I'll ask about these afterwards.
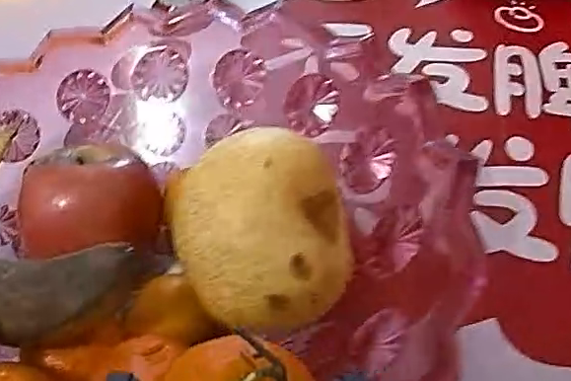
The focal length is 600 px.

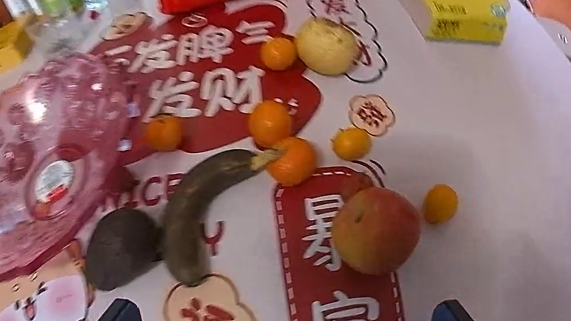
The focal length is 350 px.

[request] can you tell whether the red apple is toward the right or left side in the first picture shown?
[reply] left
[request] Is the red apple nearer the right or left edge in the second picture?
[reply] right
